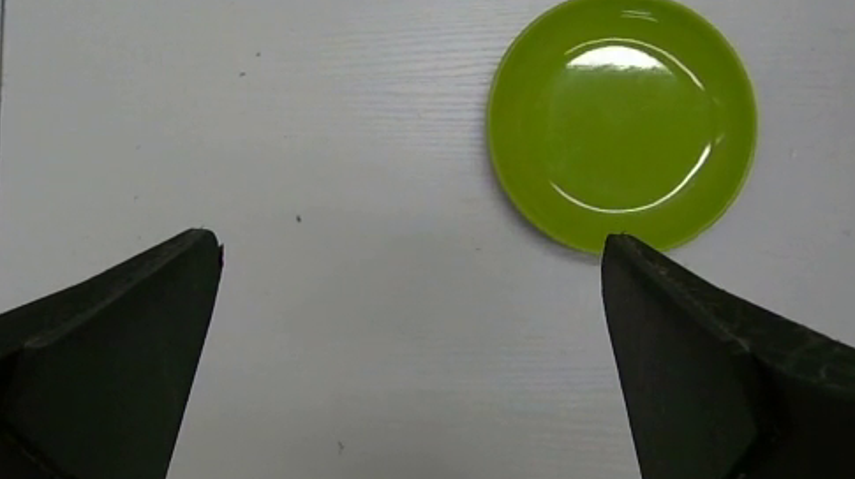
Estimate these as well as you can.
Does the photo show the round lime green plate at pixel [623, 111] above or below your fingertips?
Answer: above
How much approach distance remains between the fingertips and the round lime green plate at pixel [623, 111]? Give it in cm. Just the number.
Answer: 20
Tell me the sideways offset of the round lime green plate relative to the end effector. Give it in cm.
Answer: right 12
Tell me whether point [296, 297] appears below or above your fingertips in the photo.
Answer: below
